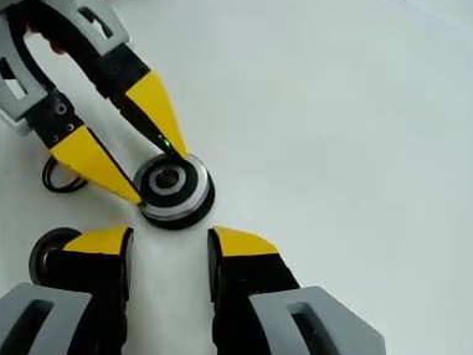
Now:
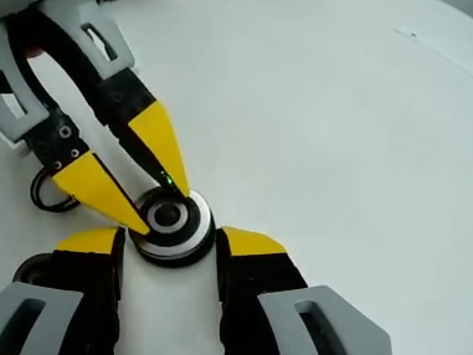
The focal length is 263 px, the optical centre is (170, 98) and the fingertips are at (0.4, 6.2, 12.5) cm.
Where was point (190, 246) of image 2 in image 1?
[189, 206]
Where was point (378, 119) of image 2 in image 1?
[368, 80]
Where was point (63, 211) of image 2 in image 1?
[73, 191]
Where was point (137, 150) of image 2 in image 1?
[135, 117]
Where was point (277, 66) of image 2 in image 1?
[266, 38]
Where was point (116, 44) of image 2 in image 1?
[111, 23]
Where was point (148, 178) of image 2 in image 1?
[147, 143]
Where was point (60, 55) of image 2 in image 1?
[59, 37]
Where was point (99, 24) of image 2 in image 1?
[95, 6]
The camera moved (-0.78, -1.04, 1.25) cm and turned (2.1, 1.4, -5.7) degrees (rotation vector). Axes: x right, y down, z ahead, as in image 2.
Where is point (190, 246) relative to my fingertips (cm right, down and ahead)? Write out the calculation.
Same point in image 1: (189, 206)
Lens distortion: too large to triangulate
Estimated depth ≈ 10.7 cm
Right of the camera ≈ 0.9 cm
Down from the camera ≈ 6.8 cm
From the fingertips = (right, down, depth) - fingertips = (0.9, 6.8, 10.7) - (0.4, 6.2, 12.5) = (0.5, 0.6, -1.8) cm
Between the fingers? yes
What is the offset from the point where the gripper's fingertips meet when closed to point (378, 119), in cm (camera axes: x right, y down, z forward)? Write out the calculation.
Same point in image 1: (368, 80)
Lens distortion: too large to triangulate
Estimated depth ≈ 16.7 cm
Right of the camera ≈ 17.1 cm
Down from the camera ≈ 1.8 cm
From the fingertips = (right, down, depth) - fingertips = (17.1, 1.8, 16.7) - (0.4, 6.2, 12.5) = (16.7, -4.4, 4.2) cm
Between the fingers? no
